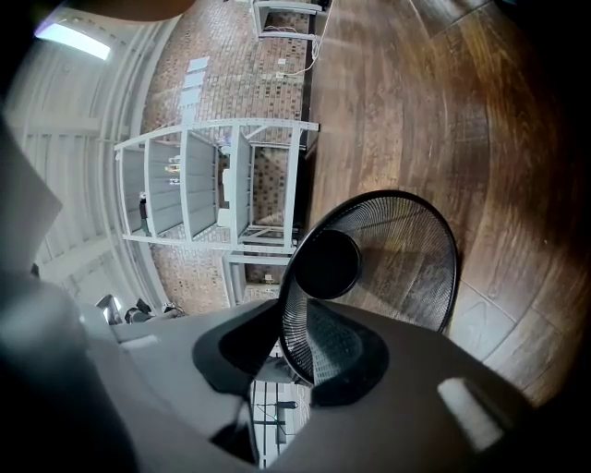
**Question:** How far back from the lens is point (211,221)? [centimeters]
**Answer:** 140.0 centimeters.

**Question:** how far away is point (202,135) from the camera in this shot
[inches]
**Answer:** 37.0 inches.

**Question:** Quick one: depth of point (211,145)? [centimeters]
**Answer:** 114.9 centimeters.

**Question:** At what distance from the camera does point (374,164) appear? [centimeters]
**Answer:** 30.8 centimeters.

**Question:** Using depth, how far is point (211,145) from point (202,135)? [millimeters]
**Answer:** 214 millimeters.

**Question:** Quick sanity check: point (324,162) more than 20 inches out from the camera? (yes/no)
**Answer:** Yes.

